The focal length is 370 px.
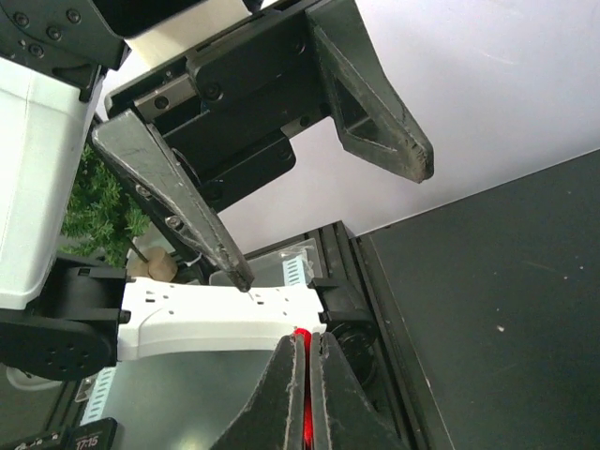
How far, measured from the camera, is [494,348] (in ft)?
1.446

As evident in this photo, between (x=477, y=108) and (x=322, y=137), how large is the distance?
0.855 feet

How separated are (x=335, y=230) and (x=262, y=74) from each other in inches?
22.47

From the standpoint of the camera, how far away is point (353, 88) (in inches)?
5.12

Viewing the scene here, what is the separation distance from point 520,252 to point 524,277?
0.046 meters

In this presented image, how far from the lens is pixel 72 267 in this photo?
1.091 feet

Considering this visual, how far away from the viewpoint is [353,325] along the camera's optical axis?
38.5 centimetres

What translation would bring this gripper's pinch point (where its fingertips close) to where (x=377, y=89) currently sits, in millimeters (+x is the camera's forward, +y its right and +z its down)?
(27, 24, -79)

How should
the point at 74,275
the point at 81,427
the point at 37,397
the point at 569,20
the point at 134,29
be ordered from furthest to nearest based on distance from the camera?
1. the point at 37,397
2. the point at 81,427
3. the point at 569,20
4. the point at 74,275
5. the point at 134,29

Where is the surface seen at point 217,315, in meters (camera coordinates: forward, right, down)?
(0.345, -0.074, 0.084)

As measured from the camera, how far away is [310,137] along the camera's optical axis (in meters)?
0.612

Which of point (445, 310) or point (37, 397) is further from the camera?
point (37, 397)

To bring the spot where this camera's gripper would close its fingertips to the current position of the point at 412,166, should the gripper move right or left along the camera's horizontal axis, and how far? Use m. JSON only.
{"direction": "right", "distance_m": 0.036}

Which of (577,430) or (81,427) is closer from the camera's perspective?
(577,430)

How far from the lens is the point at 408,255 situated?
23.67 inches

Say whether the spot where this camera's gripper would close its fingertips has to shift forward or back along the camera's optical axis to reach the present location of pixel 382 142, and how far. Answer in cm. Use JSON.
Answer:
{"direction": "forward", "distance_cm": 4.5}

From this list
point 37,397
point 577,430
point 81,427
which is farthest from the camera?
point 37,397

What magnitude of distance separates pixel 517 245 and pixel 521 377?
0.668ft

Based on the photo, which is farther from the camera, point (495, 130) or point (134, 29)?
point (495, 130)

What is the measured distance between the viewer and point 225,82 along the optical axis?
147mm

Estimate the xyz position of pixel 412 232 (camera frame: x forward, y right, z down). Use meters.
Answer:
(0.635, 0.202, 0.010)

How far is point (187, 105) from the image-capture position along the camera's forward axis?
0.528ft

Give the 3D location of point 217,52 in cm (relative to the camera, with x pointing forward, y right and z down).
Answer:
(14.2, -3.1, -6.8)

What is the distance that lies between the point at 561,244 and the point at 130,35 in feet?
1.905

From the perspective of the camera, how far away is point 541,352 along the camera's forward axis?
417 mm

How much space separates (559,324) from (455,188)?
12.41 inches

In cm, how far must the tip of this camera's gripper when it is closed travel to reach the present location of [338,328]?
29.4
